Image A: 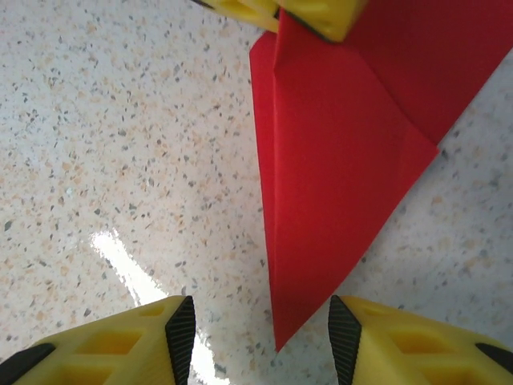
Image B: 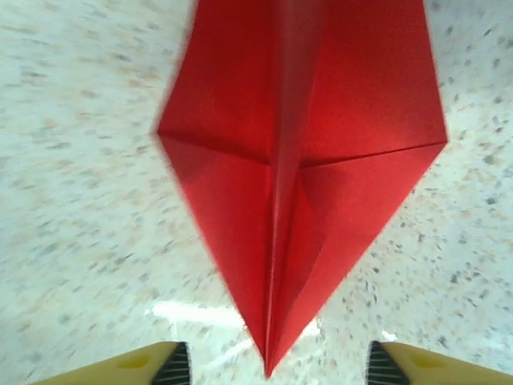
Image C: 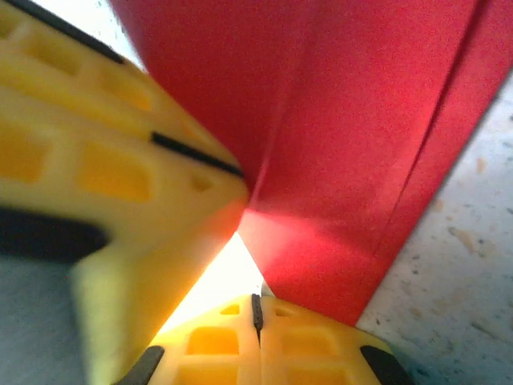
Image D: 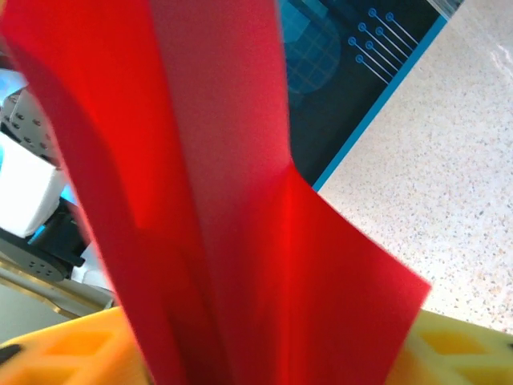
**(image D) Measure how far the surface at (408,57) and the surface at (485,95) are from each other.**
36.3 centimeters

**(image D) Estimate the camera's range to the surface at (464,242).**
34.5 centimeters

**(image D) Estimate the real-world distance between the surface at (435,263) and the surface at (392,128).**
33.2 centimeters

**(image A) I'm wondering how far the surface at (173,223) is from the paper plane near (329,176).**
7.1 centimeters

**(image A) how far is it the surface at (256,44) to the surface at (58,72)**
10.7 centimeters

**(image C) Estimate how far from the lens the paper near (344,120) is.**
5.3 centimeters

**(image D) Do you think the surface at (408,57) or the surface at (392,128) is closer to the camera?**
the surface at (392,128)

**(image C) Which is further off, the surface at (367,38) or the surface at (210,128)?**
the surface at (210,128)

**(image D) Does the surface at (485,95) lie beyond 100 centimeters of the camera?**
nope

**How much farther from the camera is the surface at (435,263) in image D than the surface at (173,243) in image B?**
18.7 centimeters

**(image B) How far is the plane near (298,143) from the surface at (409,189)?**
4.2 centimeters

